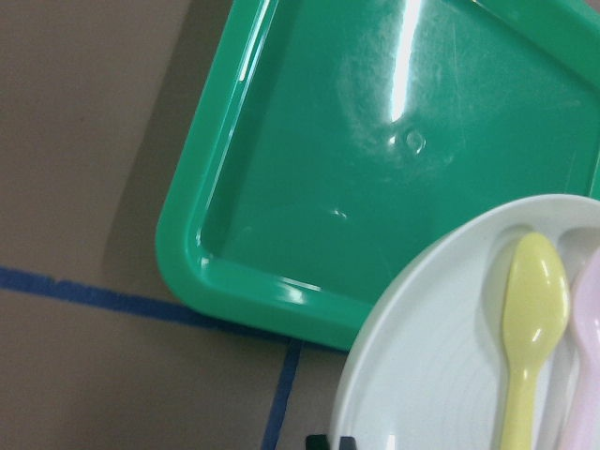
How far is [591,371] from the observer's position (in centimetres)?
17.9

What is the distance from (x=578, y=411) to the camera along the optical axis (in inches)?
7.06

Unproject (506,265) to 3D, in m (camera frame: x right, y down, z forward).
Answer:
(0.080, 0.015, 0.169)

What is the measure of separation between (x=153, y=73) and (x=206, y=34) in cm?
3.7

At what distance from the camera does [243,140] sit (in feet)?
0.790

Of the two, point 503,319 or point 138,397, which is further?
point 138,397

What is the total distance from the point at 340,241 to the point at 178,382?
12.1 centimetres

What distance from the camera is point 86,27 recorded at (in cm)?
21.6

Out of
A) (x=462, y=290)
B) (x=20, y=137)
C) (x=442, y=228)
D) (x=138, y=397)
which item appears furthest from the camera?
(x=442, y=228)

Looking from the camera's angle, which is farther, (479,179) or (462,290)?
(479,179)

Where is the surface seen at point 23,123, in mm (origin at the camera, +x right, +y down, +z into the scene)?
(-131, -50, 206)

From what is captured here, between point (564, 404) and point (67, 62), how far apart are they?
0.903ft

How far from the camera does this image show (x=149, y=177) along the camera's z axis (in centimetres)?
22.8

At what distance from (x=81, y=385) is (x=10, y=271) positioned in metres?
0.066

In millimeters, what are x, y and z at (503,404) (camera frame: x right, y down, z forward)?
(80, 69, 171)

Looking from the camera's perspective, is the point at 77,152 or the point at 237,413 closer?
the point at 77,152

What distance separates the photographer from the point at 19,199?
0.206 meters

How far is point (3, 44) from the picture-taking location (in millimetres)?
203

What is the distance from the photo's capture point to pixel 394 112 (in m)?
0.278

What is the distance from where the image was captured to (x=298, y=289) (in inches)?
9.89

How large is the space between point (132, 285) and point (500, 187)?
0.252 metres

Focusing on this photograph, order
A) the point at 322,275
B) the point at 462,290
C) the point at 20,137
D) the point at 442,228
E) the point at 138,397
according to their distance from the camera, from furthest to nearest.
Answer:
the point at 442,228 > the point at 322,275 > the point at 138,397 > the point at 20,137 > the point at 462,290

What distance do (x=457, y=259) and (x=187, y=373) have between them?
0.158 metres
